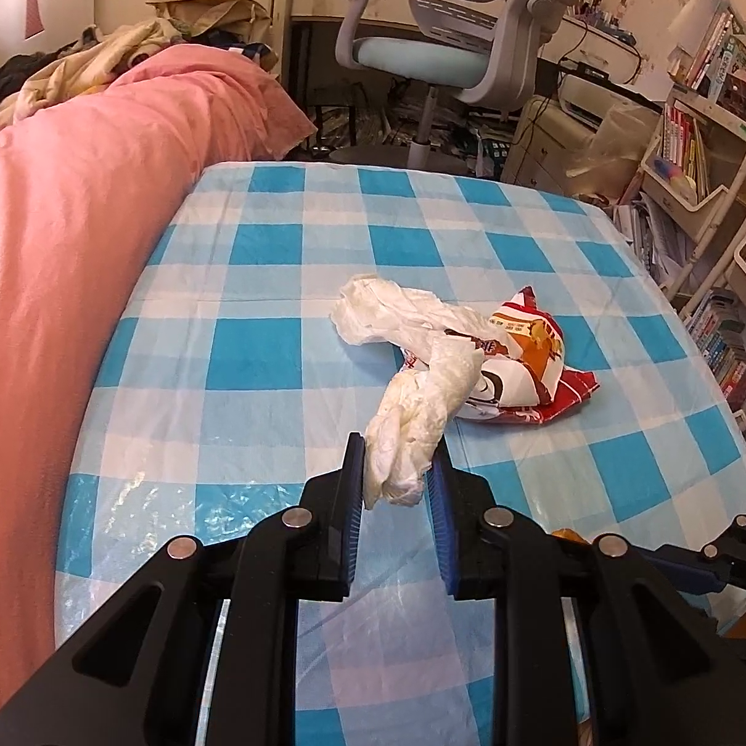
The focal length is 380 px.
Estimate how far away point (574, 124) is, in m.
0.925
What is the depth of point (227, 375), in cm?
20.2
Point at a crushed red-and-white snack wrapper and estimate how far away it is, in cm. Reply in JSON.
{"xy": [529, 389], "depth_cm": 19.7}
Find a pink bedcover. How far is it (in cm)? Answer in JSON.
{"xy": [97, 185], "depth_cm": 23.1}
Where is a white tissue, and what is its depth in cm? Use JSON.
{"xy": [419, 403], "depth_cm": 10.9}
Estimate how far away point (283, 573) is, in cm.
6.1
